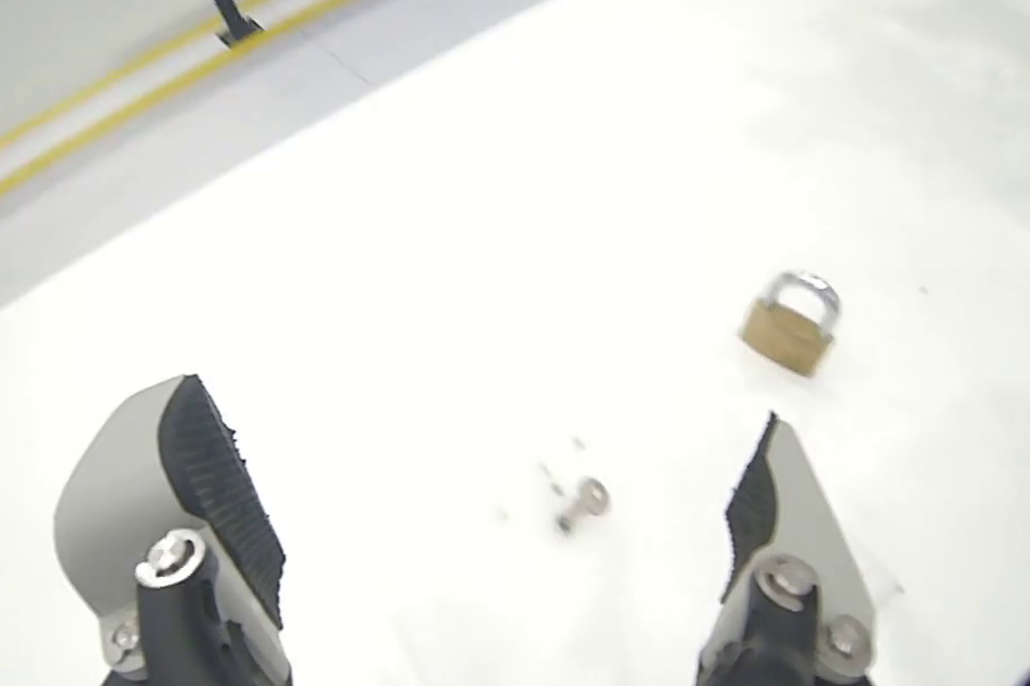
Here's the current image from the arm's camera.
Q1. Compute the norm of the vector from the lock located at (792, 327) to the key located at (584, 503). Give it in cm. A rough figure will do.
A1. 14

Q2. Estimate the lock's real width, not how big it looks in the image. Give it in cm. A rough figure will do.
A2. 4

Q3. What depth does the camera see the key at (cm)? A rough figure will do.
A3. 28

